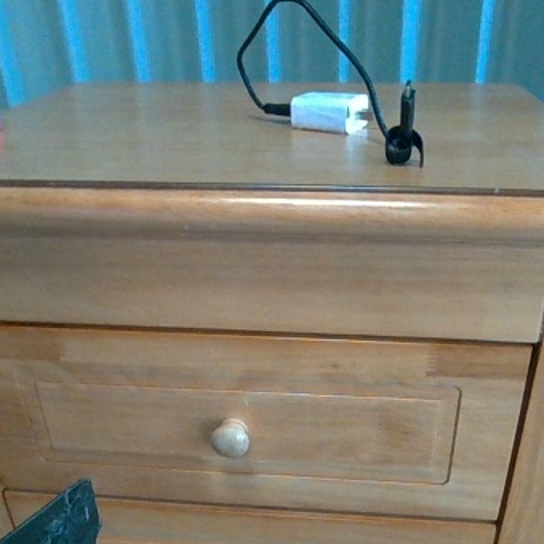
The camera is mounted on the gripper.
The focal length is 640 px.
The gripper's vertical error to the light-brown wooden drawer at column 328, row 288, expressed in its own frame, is 83 millimetres down.
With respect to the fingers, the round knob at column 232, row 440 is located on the left.
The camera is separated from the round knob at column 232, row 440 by 418 millimetres.
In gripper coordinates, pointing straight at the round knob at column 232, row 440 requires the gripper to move down.
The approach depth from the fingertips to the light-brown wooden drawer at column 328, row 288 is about 264 millimetres.
